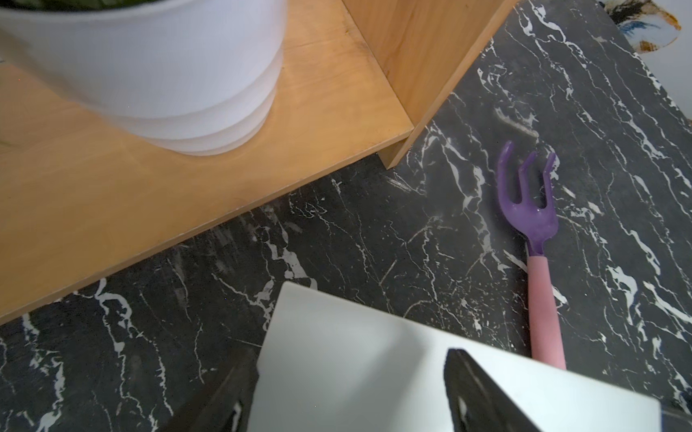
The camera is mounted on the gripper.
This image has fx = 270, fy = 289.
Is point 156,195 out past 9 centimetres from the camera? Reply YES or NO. YES
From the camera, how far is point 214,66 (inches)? 4.1
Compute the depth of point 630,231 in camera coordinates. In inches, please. 12.3
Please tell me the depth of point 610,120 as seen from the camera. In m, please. 0.348
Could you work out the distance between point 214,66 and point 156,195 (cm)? 10.3
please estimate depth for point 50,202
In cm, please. 16.2
